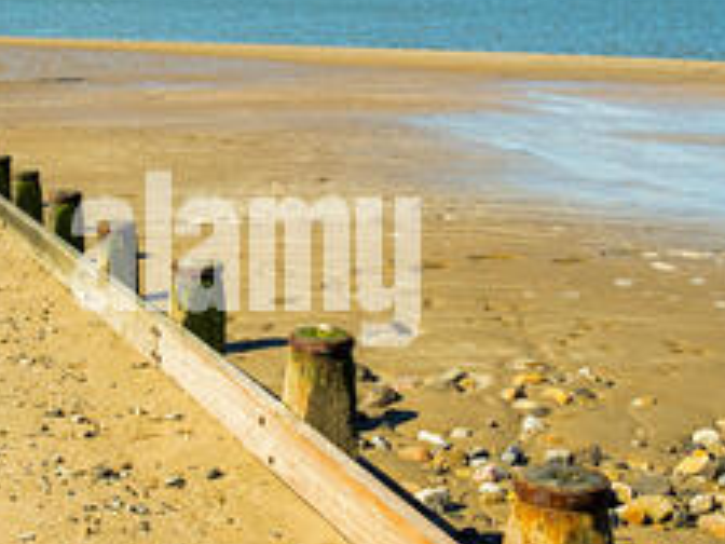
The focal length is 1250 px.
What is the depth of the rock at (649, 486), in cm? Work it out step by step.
Opposite edges: (624, 485), (673, 483)
Actual span ≈ 26.4 cm
Apparent span = √((673 − 624)² + (485 − 483)²) = 49 px
Depth = focal length × actual span ÷ apparent span = 1250 × 26.4 ÷ 49 = 673.5 cm
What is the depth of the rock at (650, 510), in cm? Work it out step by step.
Opposite edges: (617, 511), (675, 510)
Actual span ≈ 29.4 cm
Apparent span = √((675 − 617)² + (511 − 510)²) = 58 px
Depth = focal length × actual span ÷ apparent span = 1250 × 29.4 ÷ 58 = 633.6 cm
